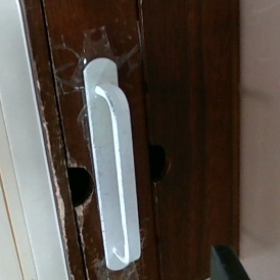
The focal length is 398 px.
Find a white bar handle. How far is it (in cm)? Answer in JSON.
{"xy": [112, 160], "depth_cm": 34.7}
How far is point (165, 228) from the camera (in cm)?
40.9
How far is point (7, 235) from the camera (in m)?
0.336
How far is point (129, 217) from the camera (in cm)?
34.0
